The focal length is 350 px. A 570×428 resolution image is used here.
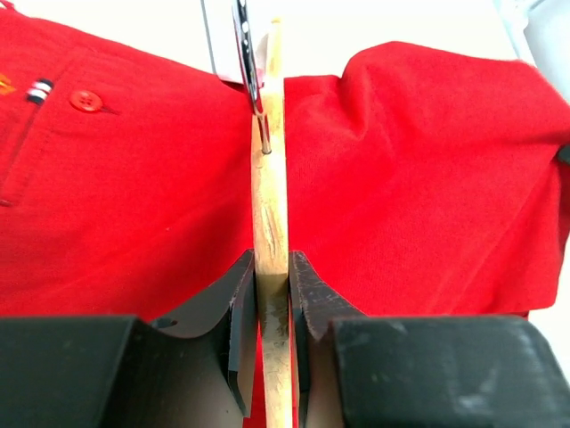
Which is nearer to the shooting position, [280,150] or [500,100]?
[280,150]

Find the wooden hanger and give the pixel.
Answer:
(271, 205)

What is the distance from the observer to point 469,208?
267 mm

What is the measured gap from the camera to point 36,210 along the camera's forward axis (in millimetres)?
181

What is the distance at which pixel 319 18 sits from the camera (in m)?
0.37

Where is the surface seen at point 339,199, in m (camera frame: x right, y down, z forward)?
(0.035, -0.013, 0.233)

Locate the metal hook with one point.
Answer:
[245, 54]

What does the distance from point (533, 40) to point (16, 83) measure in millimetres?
710

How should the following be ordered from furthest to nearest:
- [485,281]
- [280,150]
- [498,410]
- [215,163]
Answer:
[485,281], [215,163], [280,150], [498,410]

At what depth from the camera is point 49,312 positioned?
175 mm

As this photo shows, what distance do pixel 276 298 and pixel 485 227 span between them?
0.703ft

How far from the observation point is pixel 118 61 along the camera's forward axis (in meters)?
0.23

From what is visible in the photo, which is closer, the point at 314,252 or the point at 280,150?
the point at 280,150

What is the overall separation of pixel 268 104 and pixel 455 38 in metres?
0.48

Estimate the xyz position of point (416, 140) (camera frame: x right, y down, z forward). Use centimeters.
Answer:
(10.0, -6.1, 26.9)

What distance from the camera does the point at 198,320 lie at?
0.249 ft

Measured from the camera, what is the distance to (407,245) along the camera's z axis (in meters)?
0.23

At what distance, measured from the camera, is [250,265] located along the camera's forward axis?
123 mm

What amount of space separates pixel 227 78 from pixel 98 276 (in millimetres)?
189

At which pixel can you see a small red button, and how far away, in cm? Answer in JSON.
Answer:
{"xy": [85, 100], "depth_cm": 21.0}
